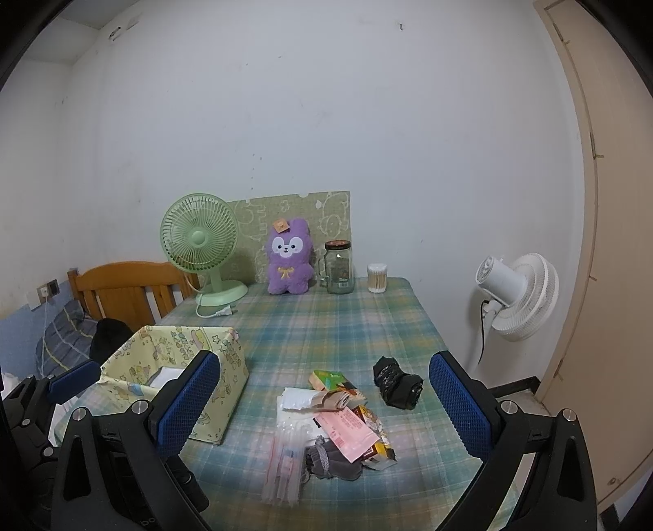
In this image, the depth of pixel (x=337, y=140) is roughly 0.677 m.
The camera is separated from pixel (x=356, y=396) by 0.314 m.
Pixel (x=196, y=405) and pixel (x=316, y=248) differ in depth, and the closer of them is pixel (x=196, y=405).
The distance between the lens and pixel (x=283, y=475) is 0.203 m.
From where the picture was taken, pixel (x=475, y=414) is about 0.064 m away.
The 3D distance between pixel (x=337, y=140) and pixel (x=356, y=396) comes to 0.684 m.
